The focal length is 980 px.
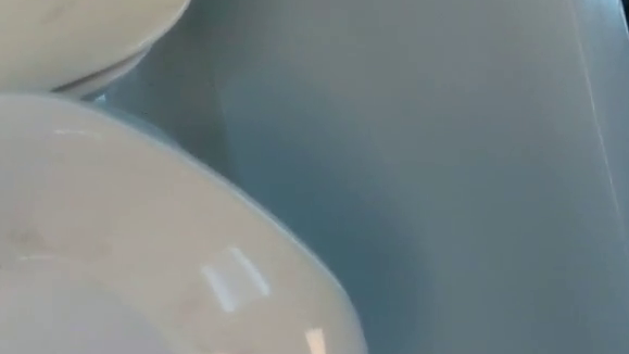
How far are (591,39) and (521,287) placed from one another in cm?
6.6

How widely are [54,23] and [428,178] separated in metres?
0.109

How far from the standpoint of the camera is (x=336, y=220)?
309 mm

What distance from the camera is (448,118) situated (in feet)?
0.875

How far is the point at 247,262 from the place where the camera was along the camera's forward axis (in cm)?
21.4

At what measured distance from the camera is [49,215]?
201mm

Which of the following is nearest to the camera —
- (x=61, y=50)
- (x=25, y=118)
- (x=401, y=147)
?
(x=25, y=118)

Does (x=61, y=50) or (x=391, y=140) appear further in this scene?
(x=391, y=140)

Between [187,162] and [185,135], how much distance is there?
0.421ft

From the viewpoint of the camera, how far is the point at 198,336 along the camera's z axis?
0.221m

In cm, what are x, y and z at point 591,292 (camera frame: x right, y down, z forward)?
(6.8, 2.9, 24.3)

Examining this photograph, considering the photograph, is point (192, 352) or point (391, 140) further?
point (391, 140)

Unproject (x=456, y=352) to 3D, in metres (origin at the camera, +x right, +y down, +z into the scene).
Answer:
(0.041, 0.050, 0.280)

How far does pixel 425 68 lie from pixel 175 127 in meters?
0.100

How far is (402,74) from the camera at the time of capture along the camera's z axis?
0.276 m

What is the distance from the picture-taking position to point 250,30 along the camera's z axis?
32.3 centimetres

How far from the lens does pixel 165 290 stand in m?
0.217

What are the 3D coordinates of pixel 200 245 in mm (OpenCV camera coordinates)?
(-25, 15, 211)

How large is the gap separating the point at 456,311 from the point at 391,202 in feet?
0.122

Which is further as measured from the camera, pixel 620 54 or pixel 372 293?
pixel 372 293

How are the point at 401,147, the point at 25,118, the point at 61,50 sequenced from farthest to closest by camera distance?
the point at 401,147
the point at 61,50
the point at 25,118

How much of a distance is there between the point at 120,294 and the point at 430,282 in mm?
102

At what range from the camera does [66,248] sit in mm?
207
